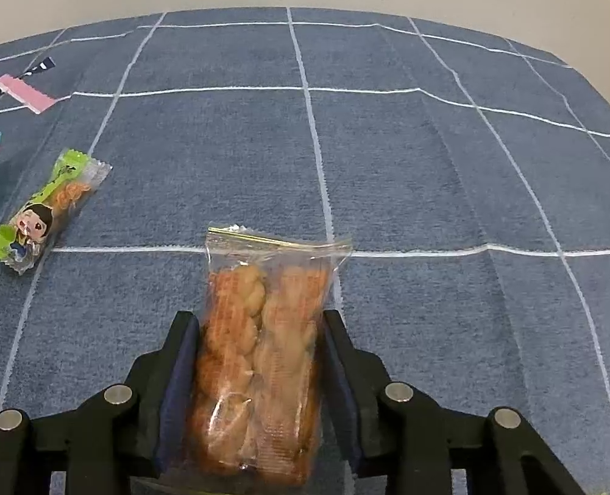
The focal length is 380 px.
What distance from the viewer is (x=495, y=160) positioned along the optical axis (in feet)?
0.654

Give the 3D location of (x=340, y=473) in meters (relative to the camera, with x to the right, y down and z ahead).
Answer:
(0.013, 0.070, 0.101)

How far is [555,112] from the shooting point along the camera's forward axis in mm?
252

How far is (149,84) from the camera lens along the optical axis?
0.219 meters

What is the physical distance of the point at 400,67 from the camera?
0.835 feet

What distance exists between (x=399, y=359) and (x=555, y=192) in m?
0.151

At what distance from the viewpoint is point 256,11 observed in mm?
309

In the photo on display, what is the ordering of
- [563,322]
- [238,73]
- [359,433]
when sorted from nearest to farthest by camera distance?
[359,433] < [563,322] < [238,73]

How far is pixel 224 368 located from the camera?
0.326ft

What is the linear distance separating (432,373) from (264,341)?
0.207 ft

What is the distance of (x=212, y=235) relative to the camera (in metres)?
0.147

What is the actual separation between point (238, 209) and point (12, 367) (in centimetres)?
11.6

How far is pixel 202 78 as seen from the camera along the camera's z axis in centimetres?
22.6

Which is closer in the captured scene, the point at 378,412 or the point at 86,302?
the point at 378,412

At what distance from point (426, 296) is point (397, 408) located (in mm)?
75

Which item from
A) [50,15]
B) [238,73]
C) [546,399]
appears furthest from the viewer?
[50,15]

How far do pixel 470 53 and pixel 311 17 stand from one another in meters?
0.154

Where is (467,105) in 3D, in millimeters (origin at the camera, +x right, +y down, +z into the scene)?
(116, -97, 233)

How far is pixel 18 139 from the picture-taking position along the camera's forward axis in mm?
181

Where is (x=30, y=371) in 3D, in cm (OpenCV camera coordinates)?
(-9.9, 4.8, 10.6)

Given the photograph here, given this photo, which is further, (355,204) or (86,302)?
(355,204)

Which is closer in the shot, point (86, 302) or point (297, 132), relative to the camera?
point (86, 302)

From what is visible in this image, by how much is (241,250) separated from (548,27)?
1.499 ft
